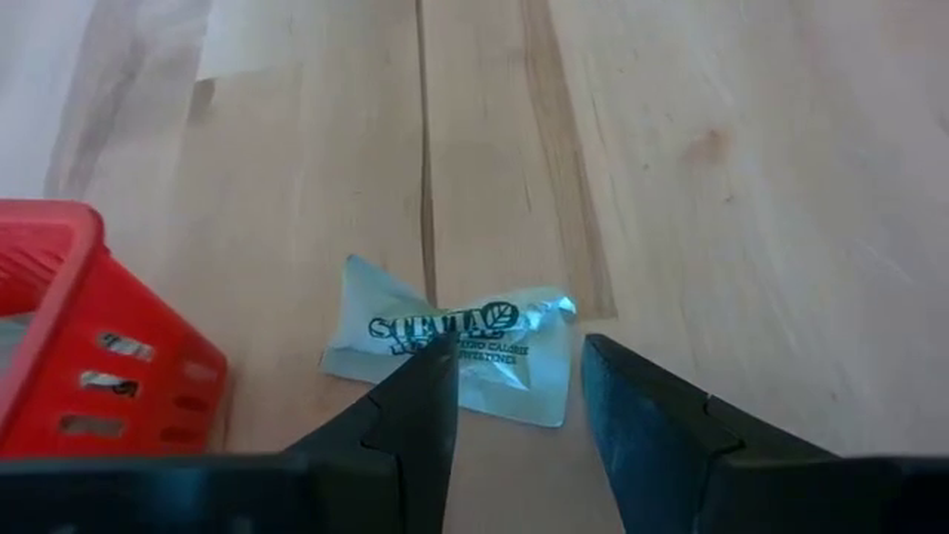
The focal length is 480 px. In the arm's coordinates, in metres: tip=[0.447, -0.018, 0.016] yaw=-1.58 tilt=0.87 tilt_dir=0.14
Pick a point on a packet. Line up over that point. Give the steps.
Packet: at (509, 367)
Spot straight below the gripper: (523, 355)
Error right in the picture ~ -0.003 m
Error up in the picture ~ -0.002 m
Picture right, in the arm's axes = (cos(yaw), sin(yaw)) = (cos(-1.58), sin(-1.58)) = (-0.009, -1.000)
Picture up, in the arm's axes = (-sin(yaw), cos(yaw)) = (1.000, -0.009)
Move = error right * picture right + error up * picture up = -0.003 * (-0.009, -1.000) + (-0.002) * (1.000, -0.009) = (-0.002, 0.003) m
Goal = tip + move = (0.447, -0.018) + (-0.002, 0.003) = (0.445, -0.015) m
Length of the move = sqrt((-0.002)**2 + 0.003**2) = 0.004 m
Lined up to begin with (within 0.02 m)? 0.004 < 0.02, so yes
